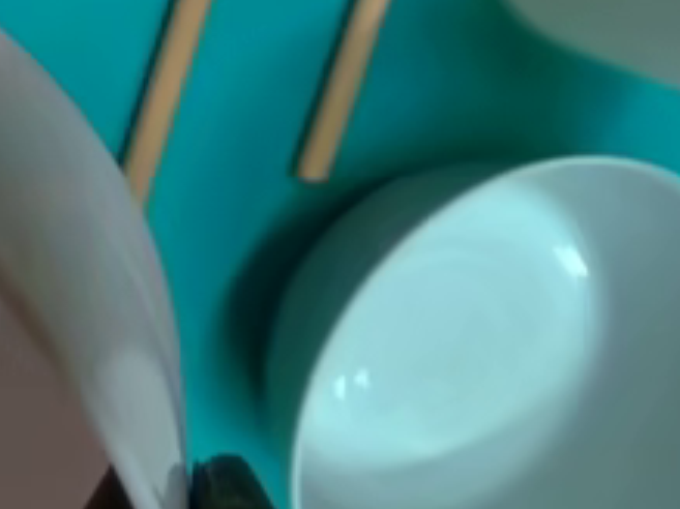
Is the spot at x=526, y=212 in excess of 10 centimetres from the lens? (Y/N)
Y
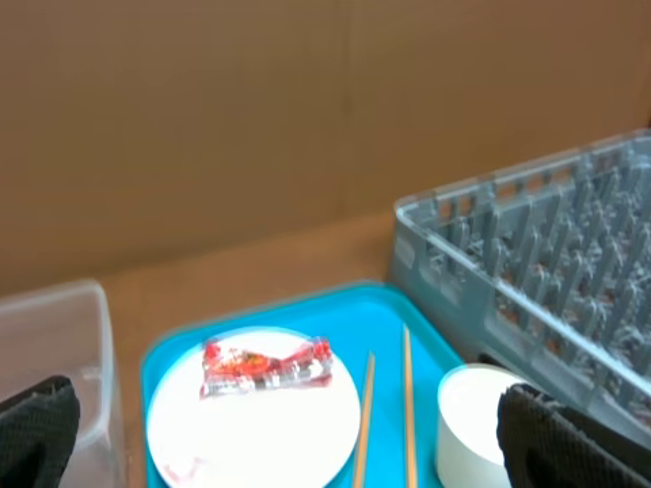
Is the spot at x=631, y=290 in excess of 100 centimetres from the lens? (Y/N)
N
